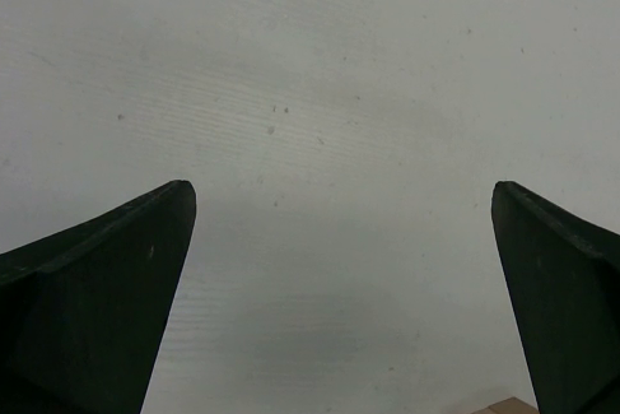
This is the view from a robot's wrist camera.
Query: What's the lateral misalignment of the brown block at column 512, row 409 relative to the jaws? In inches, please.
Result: 4.7 in right
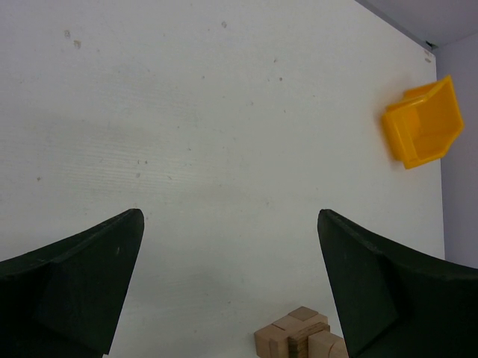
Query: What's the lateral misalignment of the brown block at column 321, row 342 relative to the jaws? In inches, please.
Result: 3.9 in right
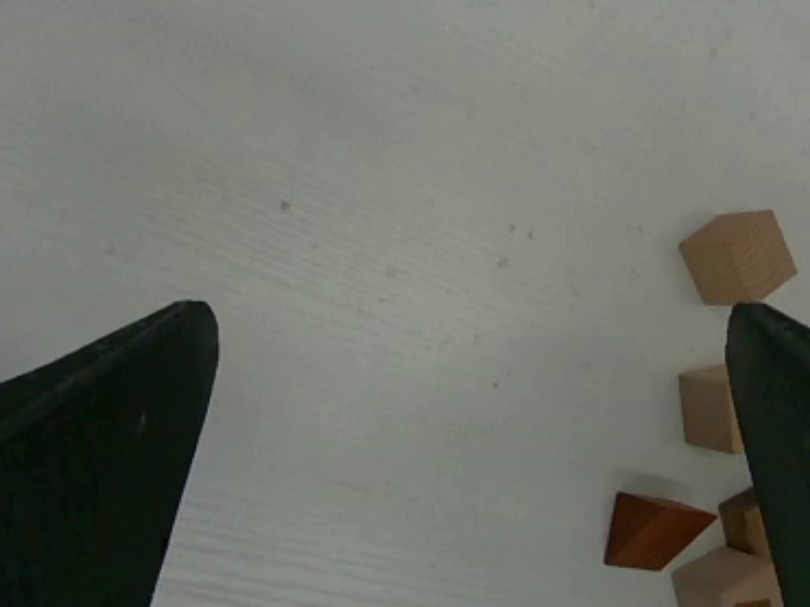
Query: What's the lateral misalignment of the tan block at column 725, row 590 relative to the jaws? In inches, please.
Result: 3.6 in right
